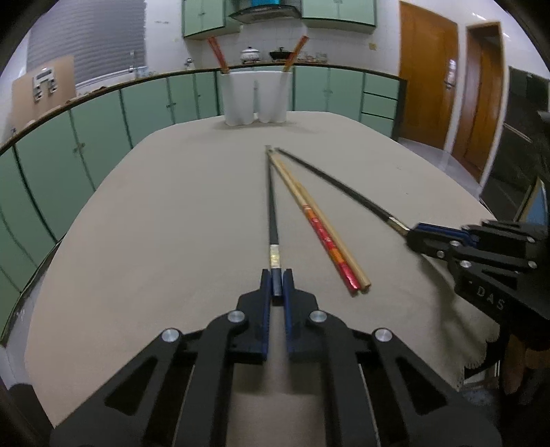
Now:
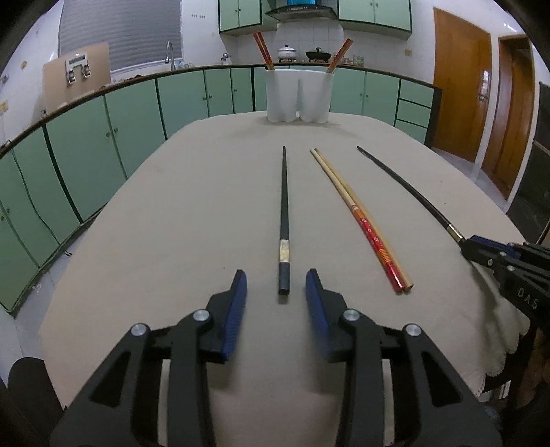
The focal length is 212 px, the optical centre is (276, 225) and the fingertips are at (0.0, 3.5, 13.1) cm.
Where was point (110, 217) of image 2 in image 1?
[82, 232]
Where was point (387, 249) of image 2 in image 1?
[341, 248]
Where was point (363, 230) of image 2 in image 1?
[315, 230]
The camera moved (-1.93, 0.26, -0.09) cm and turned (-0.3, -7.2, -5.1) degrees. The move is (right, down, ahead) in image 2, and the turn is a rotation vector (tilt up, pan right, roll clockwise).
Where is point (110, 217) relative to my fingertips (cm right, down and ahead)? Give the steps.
In image 1: (82, 232)
Lens distortion: too large to triangulate
Estimated depth ~ 18.6 cm
Right of the camera ~ -18.9 cm
Down from the camera ~ -0.9 cm
Offset = (right, down, depth) - fingertips = (-18.9, -0.9, 18.6) - (0.0, 3.5, 13.1) = (-18.9, -4.4, 5.5) cm
Between the fingers? no
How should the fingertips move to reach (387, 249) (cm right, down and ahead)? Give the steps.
In image 1: (341, 248)
Lens distortion: too large to triangulate
Estimated depth ~ 14.2 cm
Right of the camera ~ 8.3 cm
Down from the camera ~ 1.8 cm
Offset = (right, down, depth) - fingertips = (8.3, 1.8, 14.2) - (0.0, 3.5, 13.1) = (8.3, -1.7, 1.1) cm
Between the fingers? no
